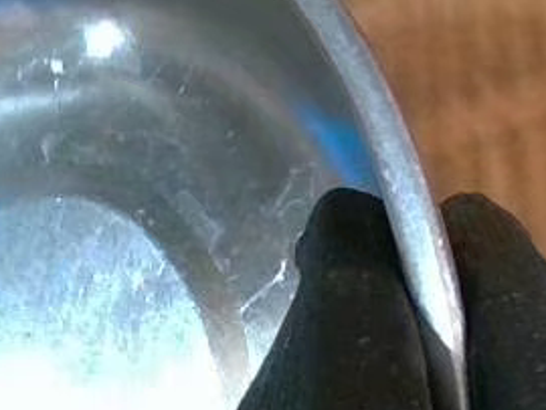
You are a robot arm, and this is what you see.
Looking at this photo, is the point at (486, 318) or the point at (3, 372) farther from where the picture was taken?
the point at (3, 372)
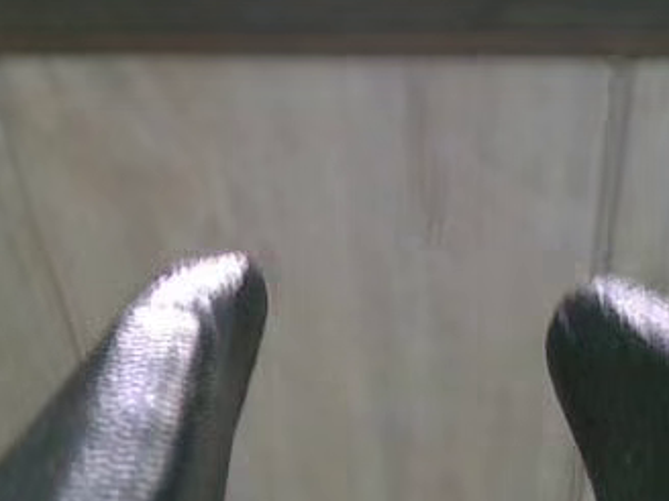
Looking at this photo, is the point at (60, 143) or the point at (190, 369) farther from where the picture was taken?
the point at (60, 143)
